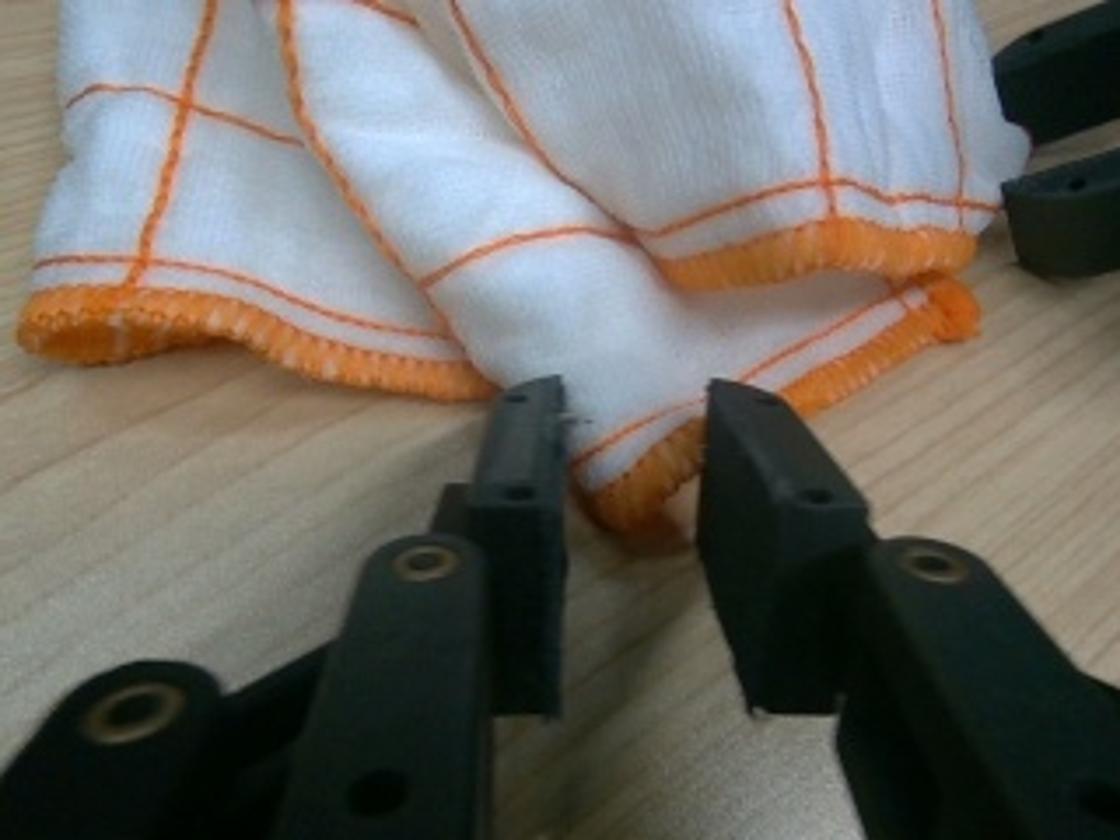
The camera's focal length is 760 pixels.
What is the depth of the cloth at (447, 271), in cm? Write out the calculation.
Real size ~ 14.5 cm
Edge pixels: (33, 271), (960, 271)
Apparent size = 960 - 33 = 927 px
Depth = focal length * real size / apparent size = 760 * 14.5 / 927 = 11.9 cm
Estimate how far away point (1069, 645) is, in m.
0.113
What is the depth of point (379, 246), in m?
0.116
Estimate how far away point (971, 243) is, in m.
0.135
